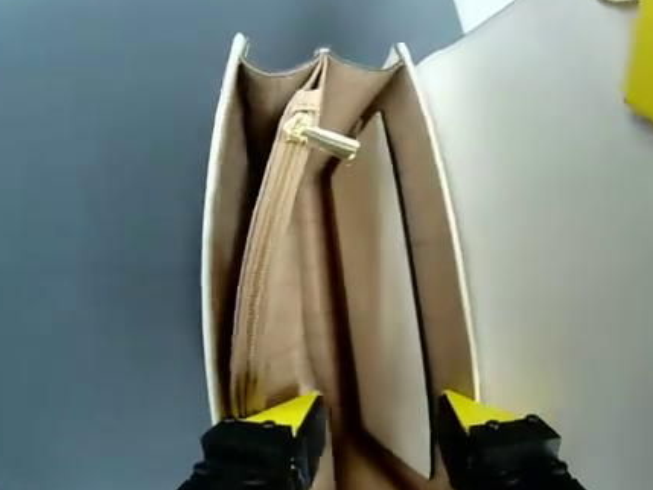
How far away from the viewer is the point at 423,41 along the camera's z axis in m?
0.324

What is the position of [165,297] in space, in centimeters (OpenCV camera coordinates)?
(-9.6, 2.8, 17.1)

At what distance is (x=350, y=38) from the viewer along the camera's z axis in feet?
0.884

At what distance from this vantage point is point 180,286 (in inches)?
6.96

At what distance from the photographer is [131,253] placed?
0.166 metres

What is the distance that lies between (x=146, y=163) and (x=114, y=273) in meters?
0.068

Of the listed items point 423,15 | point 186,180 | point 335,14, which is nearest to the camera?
point 186,180

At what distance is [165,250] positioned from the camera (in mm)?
176

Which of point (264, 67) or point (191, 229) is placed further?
point (264, 67)

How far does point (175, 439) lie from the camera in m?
0.155

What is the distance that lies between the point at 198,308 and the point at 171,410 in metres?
0.065

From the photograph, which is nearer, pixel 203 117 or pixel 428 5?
pixel 203 117

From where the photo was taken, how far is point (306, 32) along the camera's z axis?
0.810 feet

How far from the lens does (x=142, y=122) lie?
6.99 inches

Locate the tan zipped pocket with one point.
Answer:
[270,294]

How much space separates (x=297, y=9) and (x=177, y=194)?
0.207 m

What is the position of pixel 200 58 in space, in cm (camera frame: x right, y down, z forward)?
(-10.0, -13.9, 20.0)

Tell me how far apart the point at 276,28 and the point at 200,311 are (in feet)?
0.764
